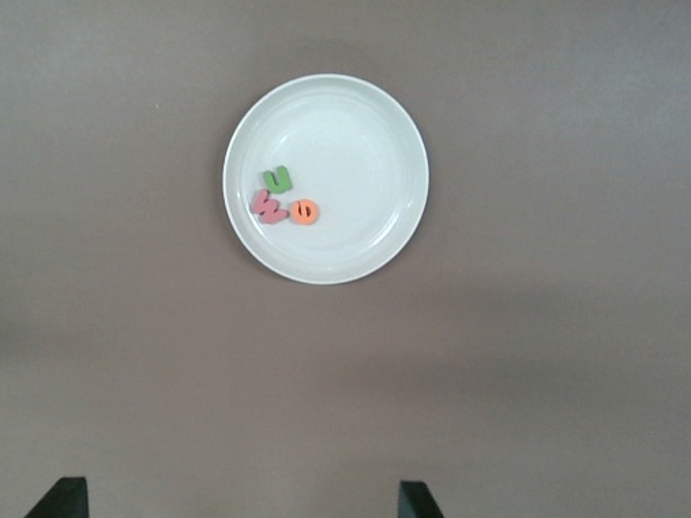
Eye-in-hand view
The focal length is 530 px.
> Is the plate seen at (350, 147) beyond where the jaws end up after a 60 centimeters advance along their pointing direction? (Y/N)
N
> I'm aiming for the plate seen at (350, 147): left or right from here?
It's right for the plate seen at (350, 147).
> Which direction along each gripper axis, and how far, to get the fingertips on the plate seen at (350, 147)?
You'd move 8.1 centimeters right, 16.7 centimeters up and 37.5 centimeters forward.
